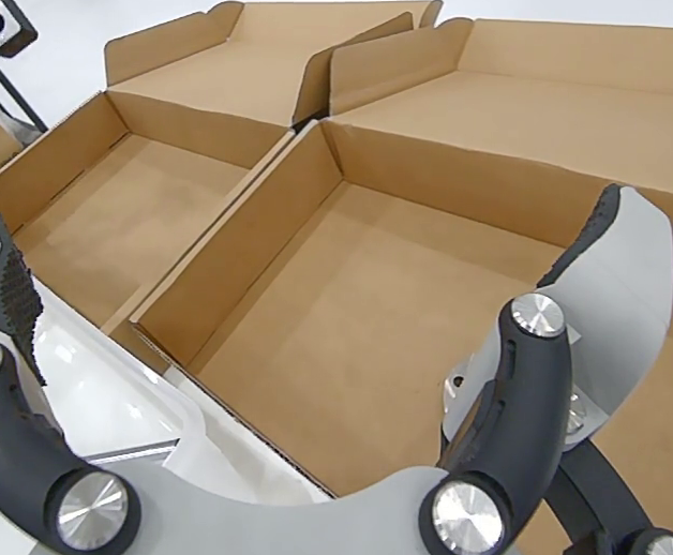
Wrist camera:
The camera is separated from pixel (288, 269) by 16.0 inches.
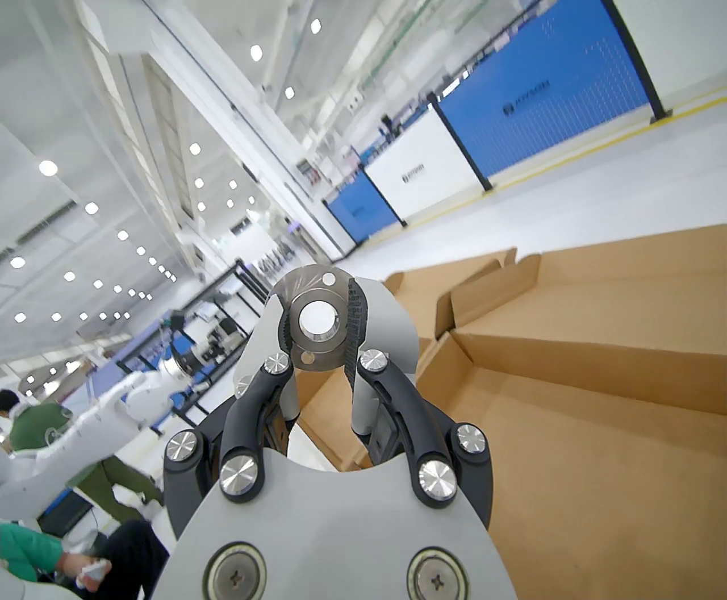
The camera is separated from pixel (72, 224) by 145.8 inches.
